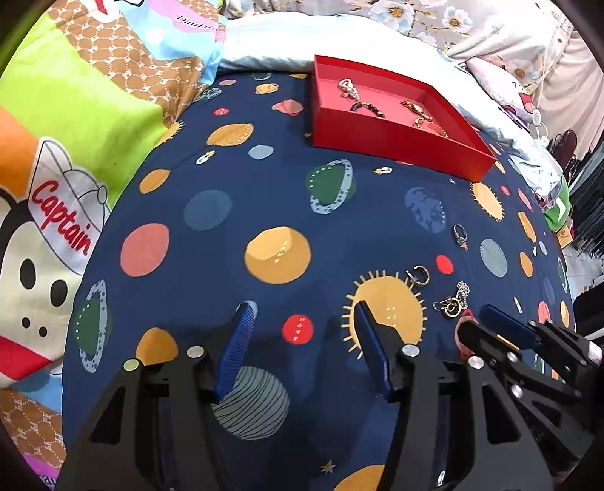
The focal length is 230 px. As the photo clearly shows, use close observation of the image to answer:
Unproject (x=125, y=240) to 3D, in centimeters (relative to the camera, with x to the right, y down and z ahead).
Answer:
(-14.8, -0.4, 15.4)

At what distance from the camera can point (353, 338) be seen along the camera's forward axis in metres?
0.14

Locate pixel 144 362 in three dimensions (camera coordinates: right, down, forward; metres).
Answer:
(-0.105, 0.078, 0.114)

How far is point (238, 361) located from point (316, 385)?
0.208 ft

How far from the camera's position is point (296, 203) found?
191mm

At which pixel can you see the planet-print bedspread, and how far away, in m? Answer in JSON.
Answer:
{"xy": [227, 181], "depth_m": 0.195}

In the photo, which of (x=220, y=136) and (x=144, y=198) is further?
(x=220, y=136)

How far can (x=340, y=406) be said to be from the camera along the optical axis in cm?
11.9

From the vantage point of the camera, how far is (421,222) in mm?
198

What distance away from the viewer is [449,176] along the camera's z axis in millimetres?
243

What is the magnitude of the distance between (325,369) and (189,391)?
96mm

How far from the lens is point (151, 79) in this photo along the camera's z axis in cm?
21.0

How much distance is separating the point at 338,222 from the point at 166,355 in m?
0.16

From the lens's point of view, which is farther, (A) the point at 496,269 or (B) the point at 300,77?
(B) the point at 300,77

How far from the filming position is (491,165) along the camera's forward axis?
218 mm

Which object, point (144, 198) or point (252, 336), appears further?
point (144, 198)

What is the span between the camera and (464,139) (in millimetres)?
266

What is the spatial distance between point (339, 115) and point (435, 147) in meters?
0.12
